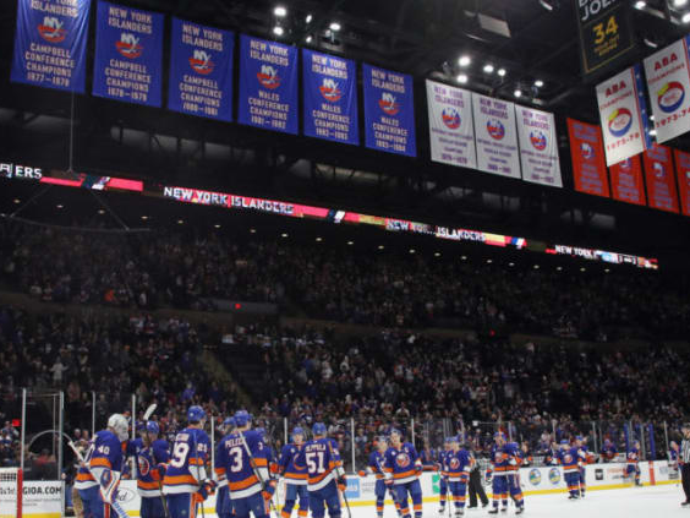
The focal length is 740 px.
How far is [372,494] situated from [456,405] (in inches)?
366

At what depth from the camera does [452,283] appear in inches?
1372

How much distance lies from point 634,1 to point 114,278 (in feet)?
59.5

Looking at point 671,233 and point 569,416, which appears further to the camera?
point 671,233

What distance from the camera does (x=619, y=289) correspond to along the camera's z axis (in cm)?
3981

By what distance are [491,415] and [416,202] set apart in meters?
9.34

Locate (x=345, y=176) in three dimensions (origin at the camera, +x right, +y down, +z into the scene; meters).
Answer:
(0.03, -3.46, 31.16)

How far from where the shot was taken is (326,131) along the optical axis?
19719mm

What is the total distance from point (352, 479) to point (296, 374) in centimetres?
724

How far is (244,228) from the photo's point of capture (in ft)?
94.4

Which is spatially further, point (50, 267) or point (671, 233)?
point (671, 233)

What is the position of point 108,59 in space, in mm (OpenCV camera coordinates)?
(-5654, -4763, 17610)

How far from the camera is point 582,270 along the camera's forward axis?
38.7 meters

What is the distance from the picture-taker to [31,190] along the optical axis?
24.0 metres

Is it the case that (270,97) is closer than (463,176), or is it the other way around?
(270,97)

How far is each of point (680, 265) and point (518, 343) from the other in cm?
1204

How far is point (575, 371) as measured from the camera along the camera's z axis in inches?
1337

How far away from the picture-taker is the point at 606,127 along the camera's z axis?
1877 centimetres

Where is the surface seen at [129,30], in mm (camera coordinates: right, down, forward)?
(-5281, -5596, 18032)

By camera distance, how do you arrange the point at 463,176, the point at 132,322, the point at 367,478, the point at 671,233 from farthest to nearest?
the point at 671,233 > the point at 463,176 > the point at 132,322 > the point at 367,478

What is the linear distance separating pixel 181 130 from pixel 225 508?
17.1 metres

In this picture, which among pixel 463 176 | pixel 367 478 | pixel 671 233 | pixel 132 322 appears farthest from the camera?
pixel 671 233

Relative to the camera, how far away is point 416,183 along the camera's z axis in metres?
31.9
